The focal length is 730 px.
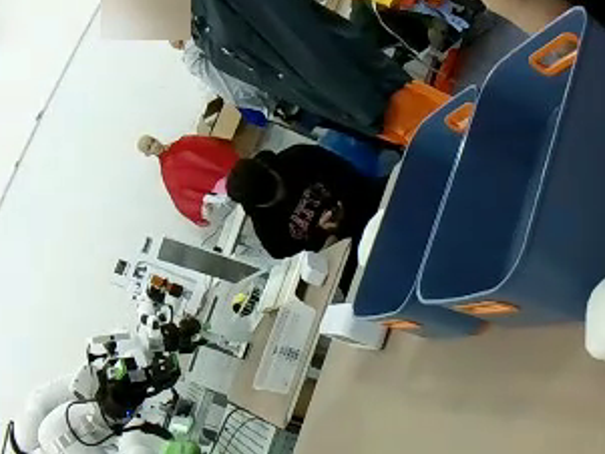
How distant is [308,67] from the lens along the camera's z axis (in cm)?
220.3

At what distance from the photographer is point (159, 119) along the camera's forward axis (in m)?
5.108

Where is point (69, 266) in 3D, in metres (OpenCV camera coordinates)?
(-1.578, 0.253, 4.763)

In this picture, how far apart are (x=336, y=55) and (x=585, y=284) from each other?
1.767 metres

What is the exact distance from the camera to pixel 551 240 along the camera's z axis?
20.77 inches

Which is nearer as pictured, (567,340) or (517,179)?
(567,340)

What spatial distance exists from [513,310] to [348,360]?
2.062 feet

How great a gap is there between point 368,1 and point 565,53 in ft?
10.759

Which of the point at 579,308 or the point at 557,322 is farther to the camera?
the point at 557,322

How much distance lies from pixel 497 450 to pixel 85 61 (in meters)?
4.827

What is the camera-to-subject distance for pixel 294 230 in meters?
2.943

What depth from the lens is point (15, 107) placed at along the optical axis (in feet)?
15.465

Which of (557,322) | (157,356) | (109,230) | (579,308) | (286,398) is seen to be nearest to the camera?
(579,308)

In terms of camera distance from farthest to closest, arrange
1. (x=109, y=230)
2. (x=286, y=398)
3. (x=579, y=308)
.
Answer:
(x=109, y=230) → (x=286, y=398) → (x=579, y=308)

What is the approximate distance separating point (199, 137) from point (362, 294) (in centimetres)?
423.6

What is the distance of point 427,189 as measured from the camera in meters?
0.929

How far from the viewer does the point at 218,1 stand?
2155mm

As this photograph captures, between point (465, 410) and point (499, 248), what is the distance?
0.564 ft

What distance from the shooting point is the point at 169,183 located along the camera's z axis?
16.299 ft

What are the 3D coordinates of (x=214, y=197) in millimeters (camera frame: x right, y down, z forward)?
(-600, -198, 4913)

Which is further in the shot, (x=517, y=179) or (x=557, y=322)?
(x=517, y=179)

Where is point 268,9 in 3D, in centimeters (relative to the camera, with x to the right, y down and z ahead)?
(-11.3, -66.1, 215.7)

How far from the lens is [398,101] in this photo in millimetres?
2254
